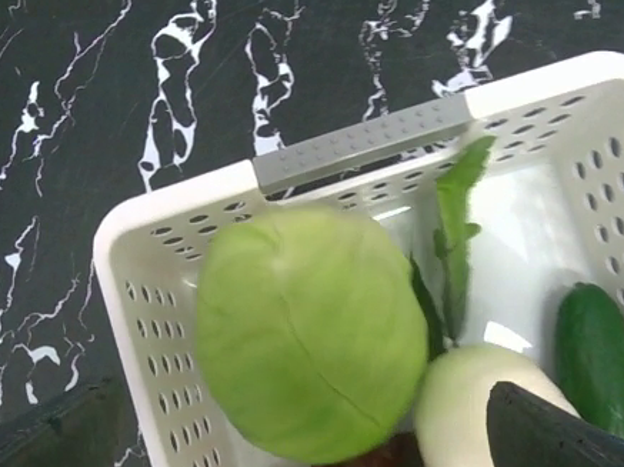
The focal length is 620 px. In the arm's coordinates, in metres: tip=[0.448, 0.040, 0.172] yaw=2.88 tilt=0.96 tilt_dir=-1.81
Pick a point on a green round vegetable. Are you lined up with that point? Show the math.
Green round vegetable: at (312, 327)
Going straight down, the gripper lands at: (311, 387)
Gap right in the image ≈ 0.000 m
Gap up in the image ≈ 0.020 m
Image right, in the arm's axes = (cos(yaw), sin(yaw)) = (cos(2.88), sin(2.88)) = (-0.966, 0.259)
Image up, in the arm's axes = (-sin(yaw), cos(yaw)) = (-0.259, -0.966)
Move = gap right × image right + gap up × image up = 0.000 × (-0.966, 0.259) + 0.020 × (-0.259, -0.966) = (-0.005, -0.019) m
Target = tip + move = (0.448, 0.040) + (-0.005, -0.019) = (0.443, 0.021) m
Length of the move = √((-0.005)² + (-0.019)²) = 0.01965 m
Lined up (within 0.02 m)? 0.01965 < 0.02, so yes
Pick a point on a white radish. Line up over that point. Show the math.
White radish: at (471, 367)
Going straight down, the gripper lands at: (311, 387)
Gap right in the image ≈ 0.057 m
Gap up in the image ≈ 0.006 m
Image right, in the arm's axes = (cos(yaw), sin(yaw)) = (cos(2.88), sin(2.88)) = (-0.966, 0.259)
Image up, in the arm's axes = (-sin(yaw), cos(yaw)) = (-0.259, -0.966)
Move = gap right × image right + gap up × image up = 0.057 × (-0.966, 0.259) + 0.006 × (-0.259, -0.966) = (-0.057, 0.009) m
Target = tip + move = (0.448, 0.040) + (-0.057, 0.009) = (0.391, 0.049) m
Length of the move = √((-0.057)² + 0.009²) = 0.058 m
Lined up before moving (within 0.02 m)? 0.058 ≥ 0.02, so no
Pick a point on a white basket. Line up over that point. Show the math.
White basket: at (586, 203)
Going straight down, the gripper lands at: (311, 387)
Gap right in the image ≈ 0.119 m
Gap up in the image ≈ 0.080 m
Image right, in the arm's axes = (cos(yaw), sin(yaw)) = (cos(2.88), sin(2.88)) = (-0.966, 0.259)
Image up, in the arm's axes = (-sin(yaw), cos(yaw)) = (-0.259, -0.966)
Move = gap right × image right + gap up × image up = 0.119 × (-0.966, 0.259) + 0.080 × (-0.259, -0.966) = (-0.136, -0.046) m
Target = tip + move = (0.448, 0.040) + (-0.136, -0.046) = (0.312, -0.006) m
Length of the move = √((-0.136)² + (-0.046)²) = 0.144 m
Lined up before moving (within 0.02 m)? 0.144 ≥ 0.02, so no
